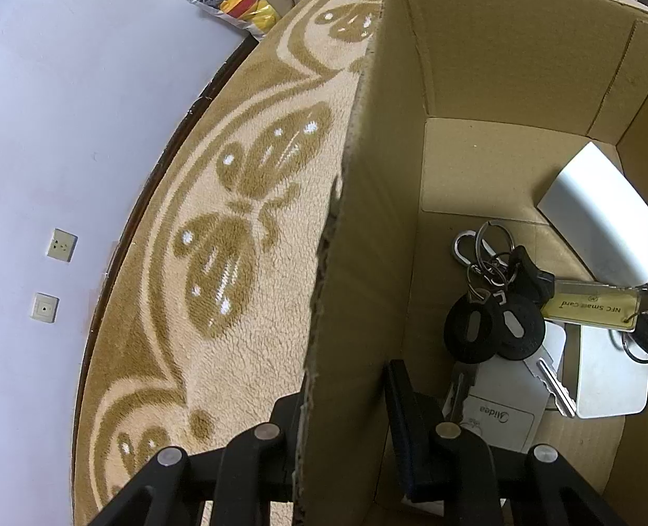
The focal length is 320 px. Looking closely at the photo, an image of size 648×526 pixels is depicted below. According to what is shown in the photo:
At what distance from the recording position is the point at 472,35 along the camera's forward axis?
113mm

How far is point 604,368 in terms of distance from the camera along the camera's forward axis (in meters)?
0.097

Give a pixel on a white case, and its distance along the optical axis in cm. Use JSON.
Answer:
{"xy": [609, 222], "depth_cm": 9.3}

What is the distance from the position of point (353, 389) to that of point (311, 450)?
0.026 meters

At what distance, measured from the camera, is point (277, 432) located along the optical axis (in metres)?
0.075

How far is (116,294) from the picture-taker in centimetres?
29.8

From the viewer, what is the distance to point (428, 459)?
64mm

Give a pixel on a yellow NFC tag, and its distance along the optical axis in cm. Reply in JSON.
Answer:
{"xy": [593, 306], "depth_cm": 10.2}

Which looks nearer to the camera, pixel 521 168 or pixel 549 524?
pixel 549 524

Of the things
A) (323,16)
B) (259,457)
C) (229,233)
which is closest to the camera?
(259,457)

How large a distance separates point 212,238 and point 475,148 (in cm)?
20.0

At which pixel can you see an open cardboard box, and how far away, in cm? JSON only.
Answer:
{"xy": [358, 259], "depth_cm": 8.1}

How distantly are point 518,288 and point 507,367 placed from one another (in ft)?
0.120

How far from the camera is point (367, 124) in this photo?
0.078 m

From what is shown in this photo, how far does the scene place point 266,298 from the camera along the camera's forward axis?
205 millimetres

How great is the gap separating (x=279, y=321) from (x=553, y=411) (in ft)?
0.540

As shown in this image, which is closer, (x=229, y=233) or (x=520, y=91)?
(x=520, y=91)

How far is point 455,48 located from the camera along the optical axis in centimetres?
12.5

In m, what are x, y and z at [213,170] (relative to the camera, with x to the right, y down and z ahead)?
(-0.101, -0.085, 0.275)

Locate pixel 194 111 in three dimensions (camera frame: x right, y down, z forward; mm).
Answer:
(-461, -534, 982)
